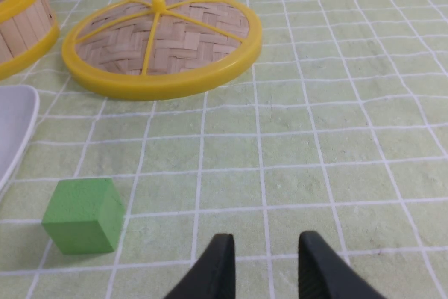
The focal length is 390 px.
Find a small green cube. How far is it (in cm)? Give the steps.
Position in the image: (83, 215)
Edge pixels: (42, 217), (124, 215)
Apparent size = √((124 − 42)² + (217 − 215)²) = 82 px
Real size ≈ 5.2 cm
Distance from the camera = focal length × real size ÷ apparent size = 390 × 5.2 ÷ 82 = 24.7 cm
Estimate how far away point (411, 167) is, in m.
0.298
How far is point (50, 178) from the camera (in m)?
0.302
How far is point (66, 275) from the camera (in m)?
0.240
